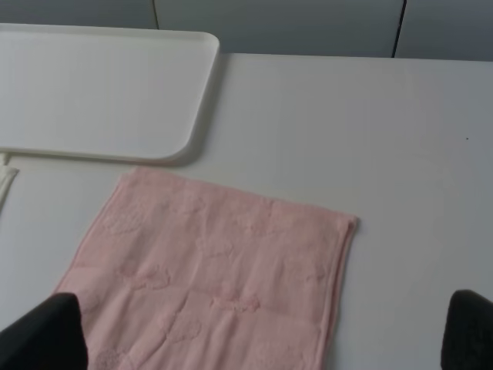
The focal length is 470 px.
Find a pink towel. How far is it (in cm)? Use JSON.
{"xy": [192, 275], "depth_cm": 40.2}
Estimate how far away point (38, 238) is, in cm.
43.4
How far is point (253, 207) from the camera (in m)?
0.447
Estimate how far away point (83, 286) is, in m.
0.399
